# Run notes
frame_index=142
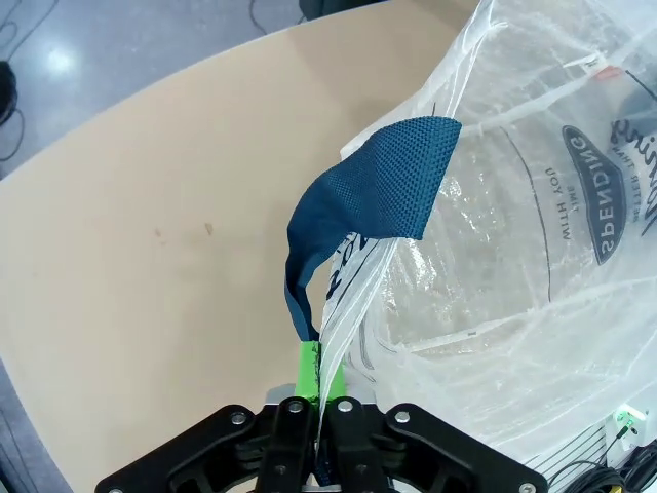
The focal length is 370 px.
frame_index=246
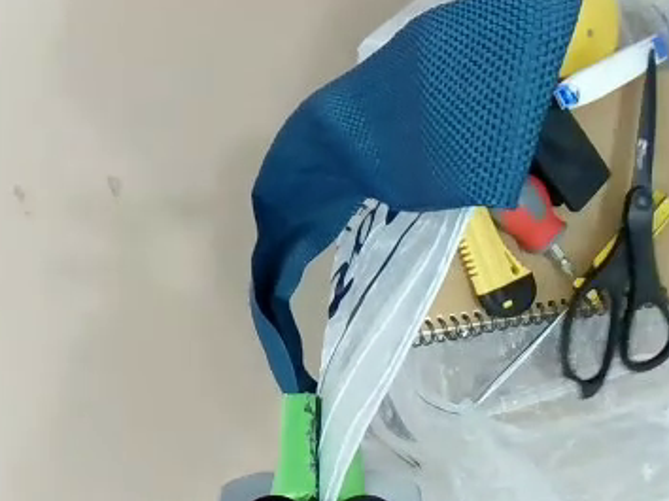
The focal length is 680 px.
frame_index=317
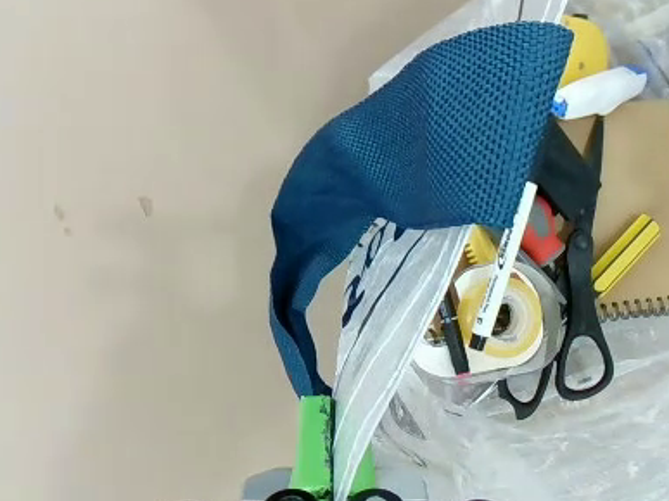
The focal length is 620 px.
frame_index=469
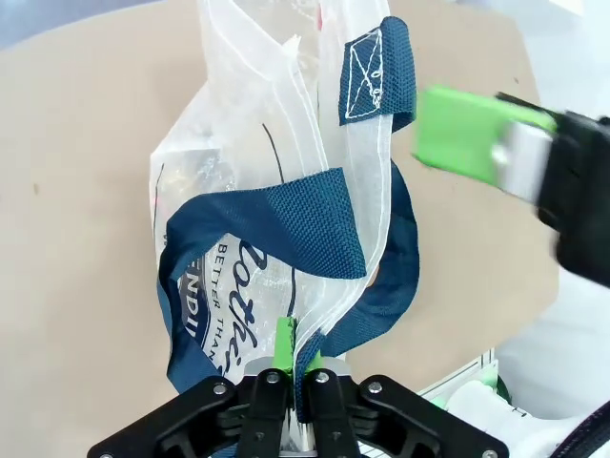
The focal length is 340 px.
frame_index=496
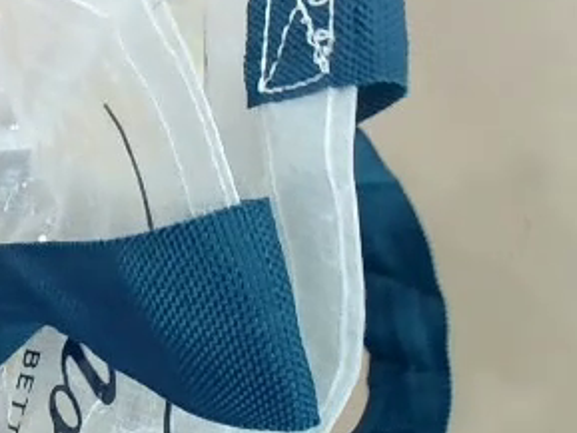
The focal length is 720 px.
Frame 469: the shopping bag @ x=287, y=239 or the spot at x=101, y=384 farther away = spot at x=101, y=384
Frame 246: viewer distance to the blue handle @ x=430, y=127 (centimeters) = 10.2
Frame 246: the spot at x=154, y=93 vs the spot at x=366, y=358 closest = spot at x=366, y=358
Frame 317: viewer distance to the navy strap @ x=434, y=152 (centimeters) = 10.6
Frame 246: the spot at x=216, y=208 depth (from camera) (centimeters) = 39.4
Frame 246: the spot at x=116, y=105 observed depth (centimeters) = 38.9
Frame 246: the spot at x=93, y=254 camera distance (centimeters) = 39.0
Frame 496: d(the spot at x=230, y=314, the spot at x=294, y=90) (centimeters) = 3.6
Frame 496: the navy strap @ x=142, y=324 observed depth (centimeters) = 11.9
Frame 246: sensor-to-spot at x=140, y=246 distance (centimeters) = 39.2
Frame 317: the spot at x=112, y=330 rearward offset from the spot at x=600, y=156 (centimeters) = 13.9
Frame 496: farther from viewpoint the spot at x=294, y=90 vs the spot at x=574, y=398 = spot at x=574, y=398
